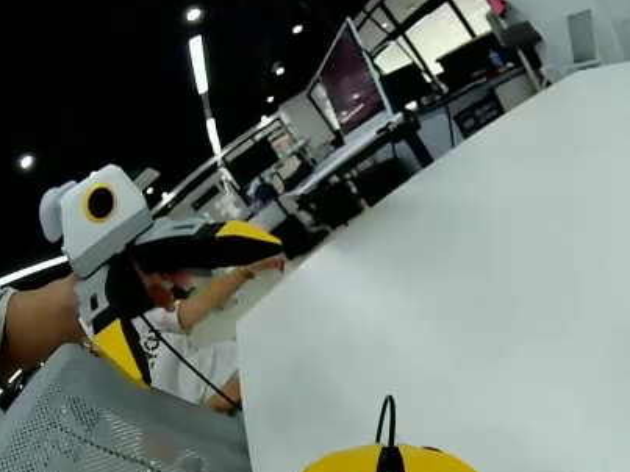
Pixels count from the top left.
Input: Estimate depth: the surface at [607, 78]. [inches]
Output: It's 19.1 in away.
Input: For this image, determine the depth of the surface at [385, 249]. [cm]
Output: 39.1 cm, roughly.
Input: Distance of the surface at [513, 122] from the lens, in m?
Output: Estimated at 0.561 m.
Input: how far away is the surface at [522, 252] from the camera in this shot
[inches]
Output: Its depth is about 8.4 in.
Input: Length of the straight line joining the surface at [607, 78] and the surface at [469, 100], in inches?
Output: About 53.6 in, straight-line.
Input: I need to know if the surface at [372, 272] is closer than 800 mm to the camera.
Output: yep
